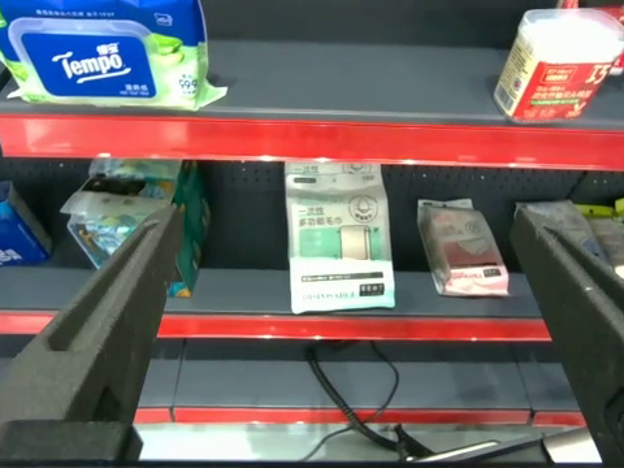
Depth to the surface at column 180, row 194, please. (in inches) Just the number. 25.6
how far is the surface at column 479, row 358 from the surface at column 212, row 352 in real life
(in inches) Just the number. 27.1
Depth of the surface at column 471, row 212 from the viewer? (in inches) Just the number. 32.1
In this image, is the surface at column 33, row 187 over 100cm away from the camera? no
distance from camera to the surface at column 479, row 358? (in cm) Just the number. 108.5
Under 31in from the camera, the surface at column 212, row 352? no
